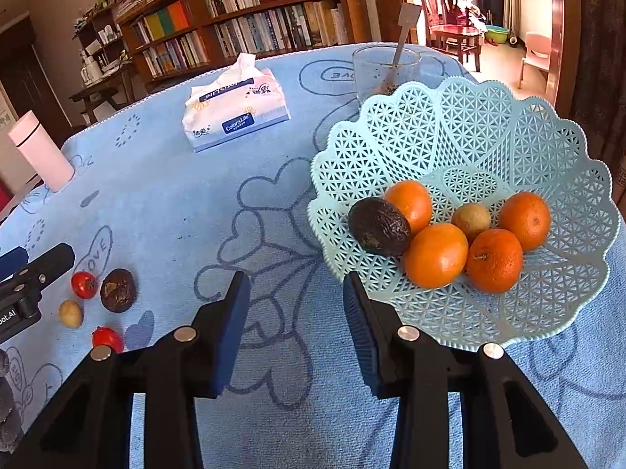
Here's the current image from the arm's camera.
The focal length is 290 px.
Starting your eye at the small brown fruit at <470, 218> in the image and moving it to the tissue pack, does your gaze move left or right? Left
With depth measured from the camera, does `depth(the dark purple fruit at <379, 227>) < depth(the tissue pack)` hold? Yes
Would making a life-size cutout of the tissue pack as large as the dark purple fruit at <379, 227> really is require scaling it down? Yes
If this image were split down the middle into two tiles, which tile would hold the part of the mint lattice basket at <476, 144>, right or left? Right
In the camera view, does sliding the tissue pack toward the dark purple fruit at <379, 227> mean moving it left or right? Right
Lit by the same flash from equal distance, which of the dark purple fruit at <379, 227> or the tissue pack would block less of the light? The dark purple fruit
